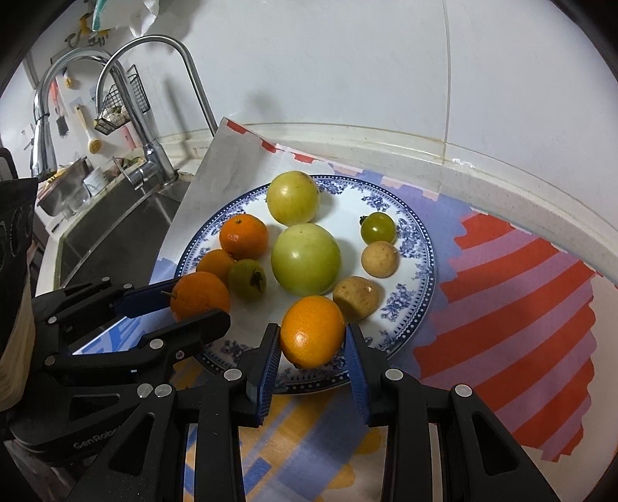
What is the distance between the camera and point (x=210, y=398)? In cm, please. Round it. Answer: 6 centimetres
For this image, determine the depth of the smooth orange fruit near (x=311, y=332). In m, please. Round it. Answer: 0.11 metres
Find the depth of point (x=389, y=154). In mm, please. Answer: 215 millimetres
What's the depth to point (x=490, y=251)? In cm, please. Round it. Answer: 17 centimetres
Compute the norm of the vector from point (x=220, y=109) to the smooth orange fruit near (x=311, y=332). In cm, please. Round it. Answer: 39 centimetres
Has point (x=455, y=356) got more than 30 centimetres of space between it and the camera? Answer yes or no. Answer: No
